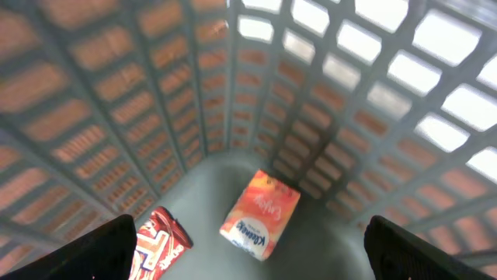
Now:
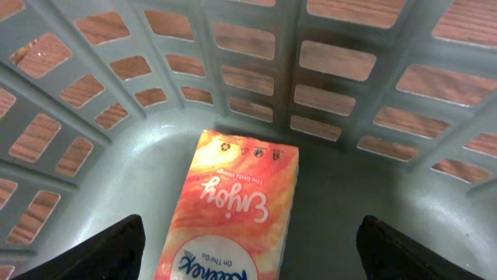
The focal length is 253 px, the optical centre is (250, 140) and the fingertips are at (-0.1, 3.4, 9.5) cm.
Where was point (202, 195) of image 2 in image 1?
[253, 200]
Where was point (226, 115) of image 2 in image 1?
[269, 166]
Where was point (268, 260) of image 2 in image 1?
[274, 236]
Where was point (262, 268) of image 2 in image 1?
[271, 239]
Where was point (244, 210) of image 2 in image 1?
[271, 212]
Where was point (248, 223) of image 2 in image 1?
[271, 218]
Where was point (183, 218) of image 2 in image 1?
[242, 207]
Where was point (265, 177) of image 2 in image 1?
[283, 202]
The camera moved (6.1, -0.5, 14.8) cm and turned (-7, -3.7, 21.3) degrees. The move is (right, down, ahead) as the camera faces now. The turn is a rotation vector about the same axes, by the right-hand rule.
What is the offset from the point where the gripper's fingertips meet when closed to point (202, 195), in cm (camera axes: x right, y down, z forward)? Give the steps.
Match in image 1: (253, 200)
Lens distortion: small
Corrected for the turn = (253, 200) rotated by (7, 3.7, -21.3) degrees = (284, 161)
Shift in x = 284 - 202 = 82 px
Pixels from centre = 284 - 250 = 34 px
Depth = (focal length · move right - pixels from centre · move ahead) / shift = (253 · 6.1 - 34 · 14.8) / 82 = (1543.3 - 503.2) / 82 = 1040.1 / 82 = 12.7 cm
Right of the camera = (x - centre x) · depth / focal length = (202 - 250) · 12.7 / 253 = -2.4 cm
Down from the camera = (y - centre y) · depth / focal length = (195 - 140) · 12.7 / 253 = 2.8 cm
Offset = (right, down, depth) - fingertips = (-2.4, 2.8, 12.7) - (-0.1, 3.4, 9.5) = (-2.3, -0.6, 3.2) cm
Would closing now pinch that exact spot? no
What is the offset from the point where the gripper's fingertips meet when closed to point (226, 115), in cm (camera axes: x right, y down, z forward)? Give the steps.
Match in image 1: (269, 166)
Lens distortion: small
Corrected for the turn = (269, 166) rotated by (7, 3.7, -21.3) degrees = (288, 124)
Shift in x = 288 - 226 = 62 px
Pixels from centre = 288 - 250 = 38 px
Depth = (focal length · move right - pixels from centre · move ahead) / shift = (253 · 6.1 - 38 · 14.8) / 62 = (1543.3 - 562.4) / 62 = 980.9 / 62 = 15.8 cm
Right of the camera = (x - centre x) · depth / focal length = (226 - 250) · 15.8 / 253 = -1.5 cm
Down from the camera = (y - centre y) · depth / focal length = (115 - 140) · 15.8 / 253 = -1.6 cm
Offset = (right, down, depth) - fingertips = (-1.5, -1.6, 15.8) - (-0.1, 3.4, 9.5) = (-1.4, -5.0, 6.3) cm
Would closing now pinch that exact spot? no
